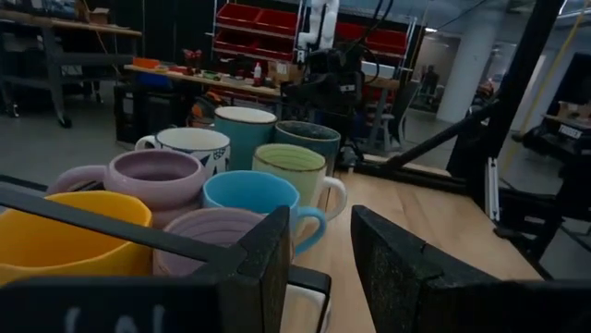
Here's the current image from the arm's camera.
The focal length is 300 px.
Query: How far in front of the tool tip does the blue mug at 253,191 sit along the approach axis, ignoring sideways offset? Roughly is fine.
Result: 19 centimetres
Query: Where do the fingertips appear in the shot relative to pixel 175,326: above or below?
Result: above
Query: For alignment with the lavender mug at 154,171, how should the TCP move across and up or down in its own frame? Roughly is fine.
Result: left: 16 centimetres, then down: 5 centimetres
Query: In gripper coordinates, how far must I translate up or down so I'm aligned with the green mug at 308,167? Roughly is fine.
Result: down: 6 centimetres
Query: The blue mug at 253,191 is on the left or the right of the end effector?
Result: left
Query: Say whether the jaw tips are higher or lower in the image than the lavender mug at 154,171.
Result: lower
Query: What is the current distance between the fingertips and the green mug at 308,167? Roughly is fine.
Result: 25 centimetres
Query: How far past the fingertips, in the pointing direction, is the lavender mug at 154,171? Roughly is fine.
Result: 18 centimetres
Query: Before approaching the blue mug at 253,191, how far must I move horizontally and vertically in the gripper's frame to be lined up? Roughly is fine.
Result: left: 6 centimetres, then down: 7 centimetres
